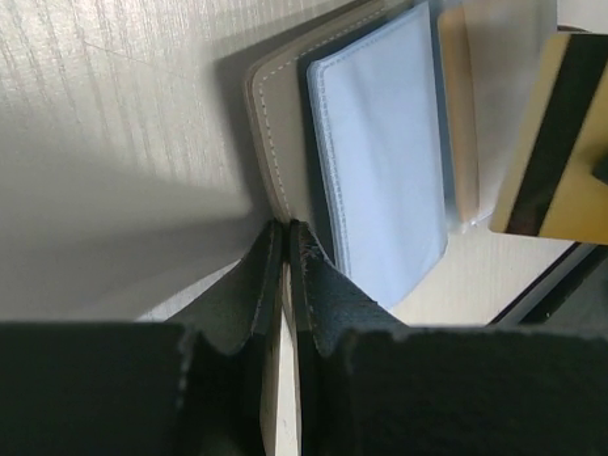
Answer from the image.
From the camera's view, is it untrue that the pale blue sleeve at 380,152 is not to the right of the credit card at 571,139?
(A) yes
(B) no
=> B
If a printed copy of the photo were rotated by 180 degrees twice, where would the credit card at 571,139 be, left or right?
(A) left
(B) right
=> B
